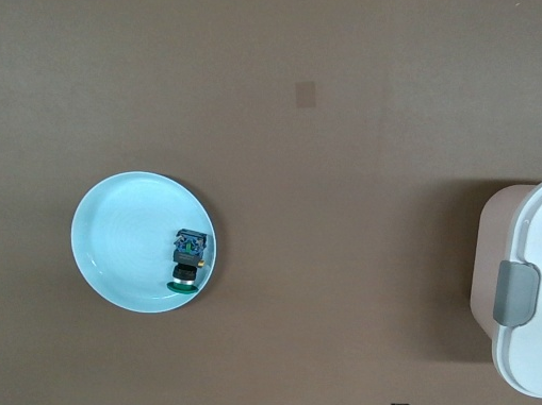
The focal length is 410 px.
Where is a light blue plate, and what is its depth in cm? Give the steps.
Location: (128, 219)
Endpoints: (71, 242), (215, 242)
Apparent span = 215 - 71 = 144 px
Real span ≈ 18.6 cm
Depth = focal length * real span / apparent span = 410 * 18.6 / 144 = 53.0 cm
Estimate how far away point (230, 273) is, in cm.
55.4
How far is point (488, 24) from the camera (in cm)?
47.8
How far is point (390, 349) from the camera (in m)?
0.579
